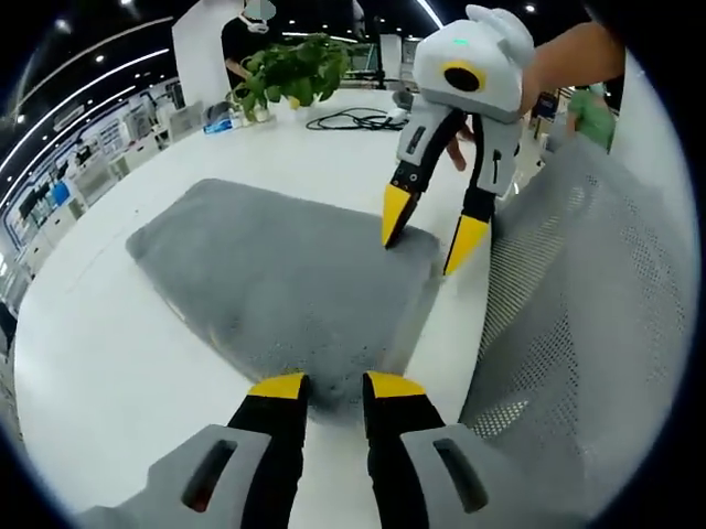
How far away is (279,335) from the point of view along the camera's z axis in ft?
0.48

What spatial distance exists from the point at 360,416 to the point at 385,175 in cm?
31.2

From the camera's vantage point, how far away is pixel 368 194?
11.52 inches

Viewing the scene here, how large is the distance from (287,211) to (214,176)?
10.44 inches

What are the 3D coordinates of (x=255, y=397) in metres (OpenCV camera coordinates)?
(-0.037, 0.052, 0.080)

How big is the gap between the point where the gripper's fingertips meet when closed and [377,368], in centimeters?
2.6

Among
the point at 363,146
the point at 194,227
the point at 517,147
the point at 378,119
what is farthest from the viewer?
the point at 378,119

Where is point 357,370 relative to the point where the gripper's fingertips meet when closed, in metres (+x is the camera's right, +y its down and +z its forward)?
(0.010, 0.011, 0.007)

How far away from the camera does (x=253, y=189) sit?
11.00 inches

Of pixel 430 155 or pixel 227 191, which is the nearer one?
pixel 430 155

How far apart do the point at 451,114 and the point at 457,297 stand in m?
0.15

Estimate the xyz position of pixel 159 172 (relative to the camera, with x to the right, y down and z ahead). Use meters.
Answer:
(-0.562, -0.291, 0.491)

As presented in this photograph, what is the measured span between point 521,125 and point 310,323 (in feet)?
0.71

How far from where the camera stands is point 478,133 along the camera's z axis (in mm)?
138

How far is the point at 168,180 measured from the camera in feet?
1.38

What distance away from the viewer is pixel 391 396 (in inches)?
3.32

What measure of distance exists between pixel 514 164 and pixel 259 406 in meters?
0.21

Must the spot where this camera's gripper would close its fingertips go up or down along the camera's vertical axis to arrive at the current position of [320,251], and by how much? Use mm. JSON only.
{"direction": "up", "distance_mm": 65}

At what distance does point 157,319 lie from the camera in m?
0.17

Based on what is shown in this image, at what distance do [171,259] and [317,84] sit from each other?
0.57m

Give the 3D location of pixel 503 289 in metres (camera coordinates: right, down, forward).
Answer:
(0.138, 0.018, 0.170)

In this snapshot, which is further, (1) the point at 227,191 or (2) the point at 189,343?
(1) the point at 227,191

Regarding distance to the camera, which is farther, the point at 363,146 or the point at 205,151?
the point at 205,151

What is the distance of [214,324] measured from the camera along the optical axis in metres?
0.16

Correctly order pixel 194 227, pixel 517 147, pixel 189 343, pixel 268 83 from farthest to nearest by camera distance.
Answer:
pixel 268 83 → pixel 194 227 → pixel 189 343 → pixel 517 147

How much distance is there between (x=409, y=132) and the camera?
0.530 feet

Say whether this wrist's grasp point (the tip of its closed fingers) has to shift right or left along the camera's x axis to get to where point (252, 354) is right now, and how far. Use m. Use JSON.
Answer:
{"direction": "left", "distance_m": 0.060}
